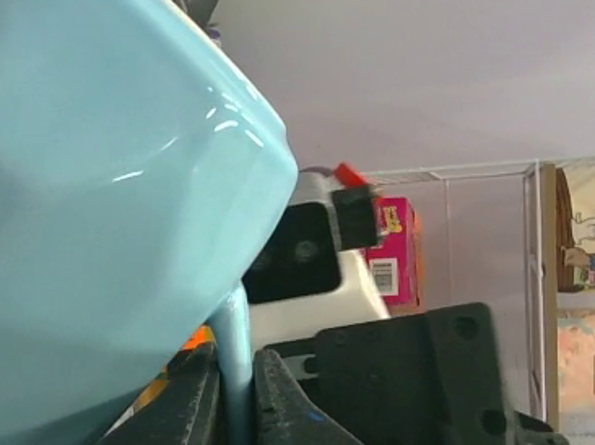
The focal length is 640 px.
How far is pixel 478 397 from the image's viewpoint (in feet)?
0.63

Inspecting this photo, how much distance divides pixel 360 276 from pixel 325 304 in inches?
0.65

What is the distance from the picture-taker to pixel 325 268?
0.24 m

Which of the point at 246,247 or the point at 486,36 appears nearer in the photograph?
the point at 246,247

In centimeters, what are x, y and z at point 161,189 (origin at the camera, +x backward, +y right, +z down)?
(-9.5, -2.0, -0.5)

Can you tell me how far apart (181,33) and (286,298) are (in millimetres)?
152

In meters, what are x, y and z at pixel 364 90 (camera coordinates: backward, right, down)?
(-0.856, 0.086, -0.170)

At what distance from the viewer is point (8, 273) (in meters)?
0.09

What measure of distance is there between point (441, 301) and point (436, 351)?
0.58 m

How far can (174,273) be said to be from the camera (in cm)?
10.0

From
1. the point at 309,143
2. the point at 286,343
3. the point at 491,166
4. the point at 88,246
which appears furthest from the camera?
the point at 309,143

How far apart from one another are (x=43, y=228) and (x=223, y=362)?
41 mm

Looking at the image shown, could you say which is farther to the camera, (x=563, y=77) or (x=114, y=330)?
(x=563, y=77)

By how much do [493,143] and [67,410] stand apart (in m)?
0.77

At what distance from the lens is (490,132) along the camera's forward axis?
0.81 meters

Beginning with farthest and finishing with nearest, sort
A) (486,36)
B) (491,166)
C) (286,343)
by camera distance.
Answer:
(486,36)
(491,166)
(286,343)

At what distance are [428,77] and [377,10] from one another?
4.35 inches

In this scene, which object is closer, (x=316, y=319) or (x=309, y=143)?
(x=316, y=319)

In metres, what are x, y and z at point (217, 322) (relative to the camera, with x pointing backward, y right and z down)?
(-0.111, -0.014, 0.018)

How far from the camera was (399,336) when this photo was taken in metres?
0.22

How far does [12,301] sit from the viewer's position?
0.296 feet

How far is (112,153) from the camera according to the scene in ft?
0.30

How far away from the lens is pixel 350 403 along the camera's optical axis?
21.1 centimetres
